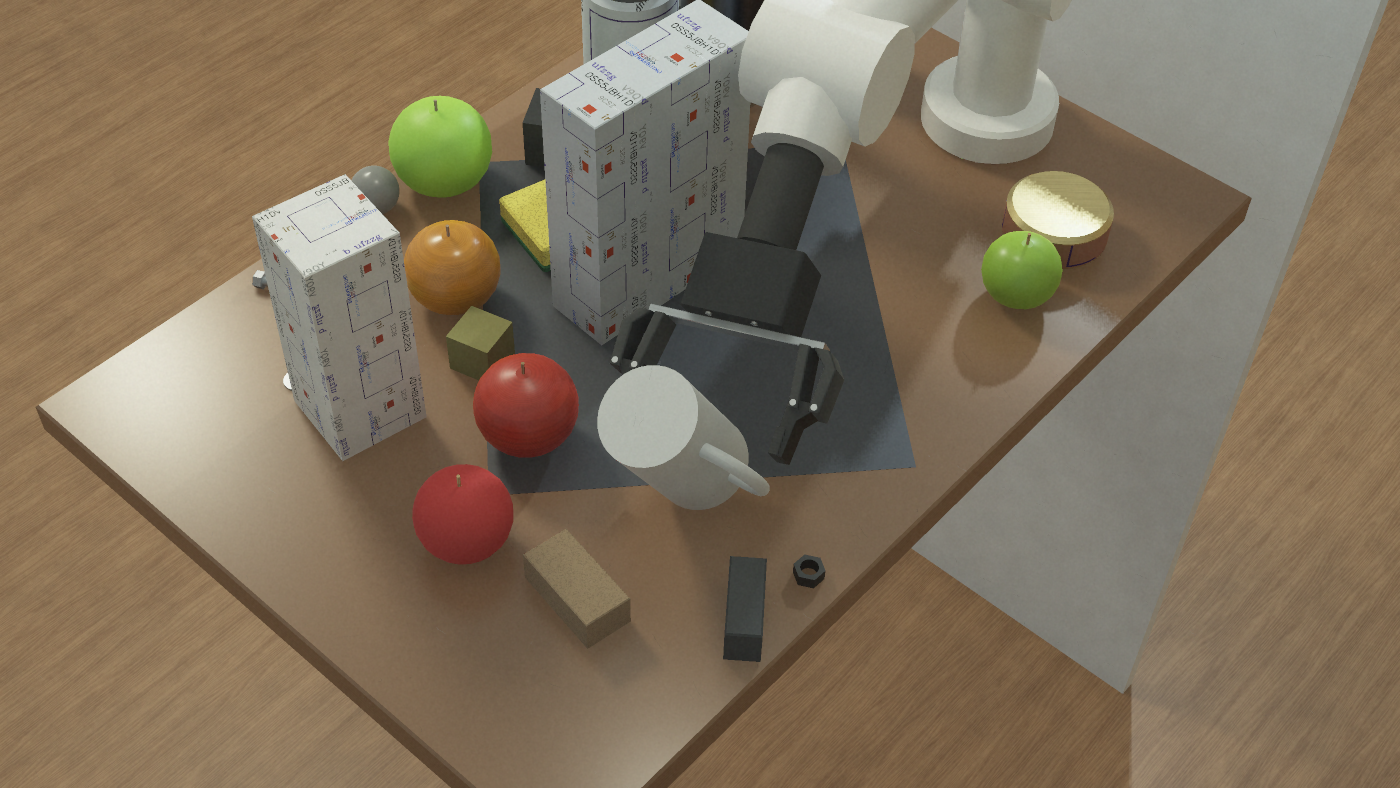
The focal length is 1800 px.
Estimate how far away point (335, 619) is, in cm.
119.9
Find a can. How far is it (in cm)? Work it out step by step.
Position in the image: (1061, 214)
Edge pixels: (1012, 188), (1106, 242)
Size in the image = √((1106 − 1012)² + (242 − 188)²) = 108 px
Actual size ≈ 8.7 cm
Depth = focal length × actual size ÷ size in the image = 1800 × 8.7 ÷ 108 = 145.0 cm
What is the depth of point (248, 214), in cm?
275.8
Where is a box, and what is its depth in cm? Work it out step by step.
Position in the image: (577, 588)
Edge pixels: (540, 545), (614, 630)
Size in the image = √((614 − 540)² + (630 − 545)²) = 113 px
Actual size ≈ 7.7 cm
Depth = focal length × actual size ÷ size in the image = 1800 × 7.7 ÷ 113 = 122.7 cm
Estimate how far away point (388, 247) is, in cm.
117.7
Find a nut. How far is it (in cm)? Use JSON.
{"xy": [811, 564], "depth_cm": 123.1}
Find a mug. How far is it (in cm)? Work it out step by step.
Position in the image: (675, 439)
Edge pixels: (647, 483), (717, 410)
Size in the image = √((717 − 647)² + (483 − 410)²) = 101 px
Actual size ≈ 6.6 cm
Depth = focal length × actual size ÷ size in the image = 1800 × 6.6 ÷ 101 = 117.6 cm
